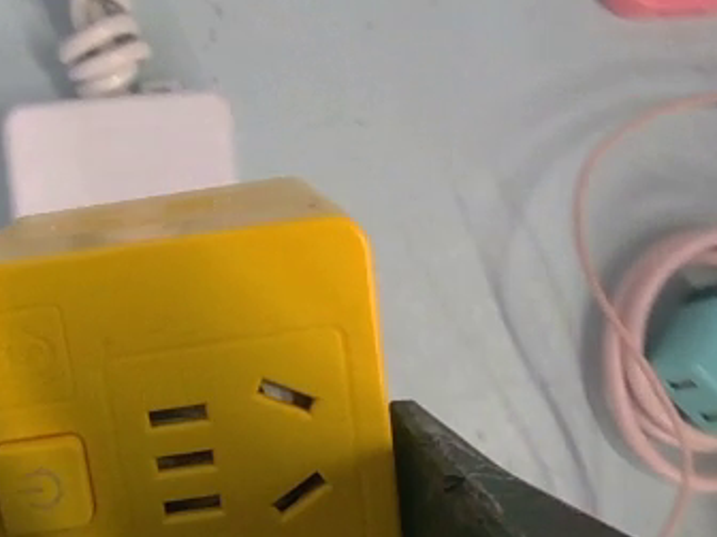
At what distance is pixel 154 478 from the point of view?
0.371ft

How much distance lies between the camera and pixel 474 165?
0.371 metres

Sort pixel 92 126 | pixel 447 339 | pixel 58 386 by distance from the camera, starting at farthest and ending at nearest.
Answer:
1. pixel 447 339
2. pixel 92 126
3. pixel 58 386

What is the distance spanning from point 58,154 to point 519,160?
179mm

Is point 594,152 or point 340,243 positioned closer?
point 340,243

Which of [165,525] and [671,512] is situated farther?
[671,512]

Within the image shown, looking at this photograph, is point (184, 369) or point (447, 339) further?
point (447, 339)

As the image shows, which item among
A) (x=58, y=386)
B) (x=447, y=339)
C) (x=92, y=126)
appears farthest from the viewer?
(x=447, y=339)

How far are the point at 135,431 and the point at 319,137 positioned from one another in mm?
254

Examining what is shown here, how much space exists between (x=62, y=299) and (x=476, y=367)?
277 millimetres

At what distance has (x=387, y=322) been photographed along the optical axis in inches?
14.20

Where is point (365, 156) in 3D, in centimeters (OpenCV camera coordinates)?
(0.1, -4.3, 36.0)

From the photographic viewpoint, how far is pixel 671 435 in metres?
0.382

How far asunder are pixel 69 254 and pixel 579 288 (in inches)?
11.81

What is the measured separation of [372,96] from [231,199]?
22.6cm

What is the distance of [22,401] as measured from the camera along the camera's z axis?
0.355 ft

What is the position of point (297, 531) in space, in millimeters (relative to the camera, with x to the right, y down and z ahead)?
(-8, 34, 118)

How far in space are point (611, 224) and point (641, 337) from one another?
0.047 m

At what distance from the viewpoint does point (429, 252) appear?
36.6cm

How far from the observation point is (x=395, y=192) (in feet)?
1.190

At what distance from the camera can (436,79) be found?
368mm

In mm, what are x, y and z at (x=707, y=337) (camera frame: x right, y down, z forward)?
(125, 26, 360)

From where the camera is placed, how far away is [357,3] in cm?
36.0
